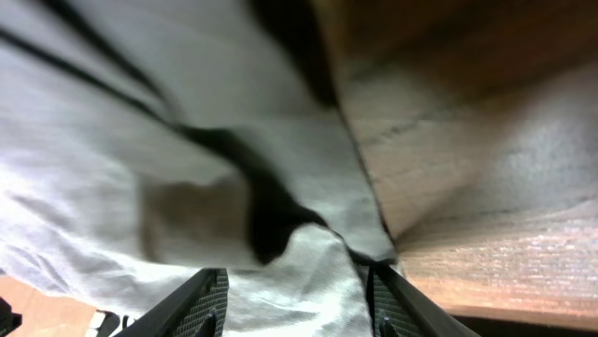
I want to know how far the point at column 243, row 238 is from the camera. [cm] Round it. Say it as you would aloud. Nine centimetres
I want to know how far the point at column 223, row 302 is from the camera. [cm] Round it. Say it as you would aloud. Nine centimetres
I want to know how far the point at column 392, row 317 is from the camera. [cm] Round it. Say it as you would aloud. Seven centimetres
I want to know how far the point at column 299, row 231 is from the camera. [cm] Round it. Say it as you would aloud. Eight centimetres
